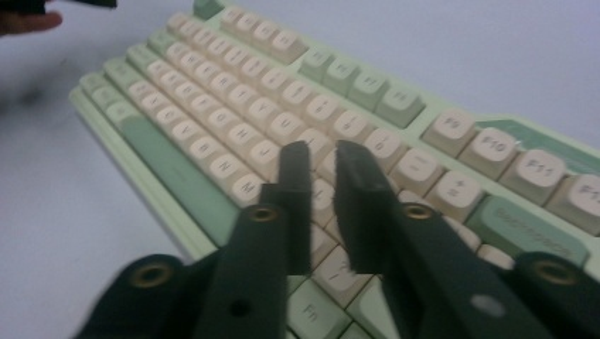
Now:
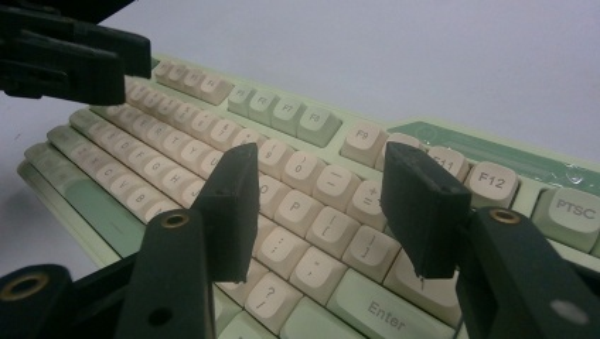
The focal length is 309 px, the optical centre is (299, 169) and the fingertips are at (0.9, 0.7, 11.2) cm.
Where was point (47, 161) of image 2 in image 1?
[103, 92]
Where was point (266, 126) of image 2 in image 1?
[340, 96]
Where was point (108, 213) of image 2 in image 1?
[167, 157]
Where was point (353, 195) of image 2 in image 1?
[436, 183]
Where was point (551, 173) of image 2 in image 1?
out of view
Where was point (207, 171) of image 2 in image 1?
[278, 133]
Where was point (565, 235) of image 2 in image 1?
out of view
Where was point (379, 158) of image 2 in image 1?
[467, 151]
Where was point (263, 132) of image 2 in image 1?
[339, 101]
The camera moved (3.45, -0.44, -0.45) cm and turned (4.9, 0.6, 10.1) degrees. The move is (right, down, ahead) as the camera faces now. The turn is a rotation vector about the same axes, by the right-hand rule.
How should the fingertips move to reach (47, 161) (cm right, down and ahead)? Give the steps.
Same point in image 1: (103, 92)
Lens distortion: small
Corrected for the turn = (103, 92) rotated by (-4.9, -0.6, -10.1) degrees = (93, 154)
Disparity in x = 93 - 47 = 46 px
Pixels from centre = 93 - 299 = -206 px
Depth = (focal length · move right - pixels from centre · move ahead) / disparity = (309 · 3.45 - (-206) · (-0.45)) / 46 = (1066.05 - 92.7) / 46 = 973.35 / 46 = 21.2 cm
Right of the camera ≈ -17.5 cm
Down from the camera ≈ -0.5 cm
Offset = (right, down, depth) - fingertips = (-17.5, -0.5, 21.2) - (0.9, 0.7, 11.2) = (-18.4, -1.2, 10.0) cm
Between the fingers? no
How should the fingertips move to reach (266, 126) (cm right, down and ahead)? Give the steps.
Same point in image 1: (340, 96)
Lens distortion: small
Corrected for the turn = (340, 96) rotated by (-4.9, -0.6, -10.1) degrees = (325, 118)
Disparity in x = 325 - 266 = 59 px
Pixels from centre = 325 - 299 = 26 px
Depth = (focal length · move right - pixels from centre · move ahead) / disparity = (309 · 3.45 - 26 · (-0.45)) / 59 = (1066.05 - (-11.7)) / 59 = 1077.75 / 59 = 18.3 cm
Right of the camera = (x - centre x) · depth / focal length = (266 - 299) · 18.3 / 309 = -2.0 cm
Down from the camera = (y - centre y) · depth / focal length = (126 - 169) · 18.3 / 309 = -2.5 cm
Offset = (right, down, depth) - fingertips = (-2.0, -2.5, 18.3) - (0.9, 0.7, 11.2) = (-2.9, -3.2, 7.1) cm
Between the fingers? no
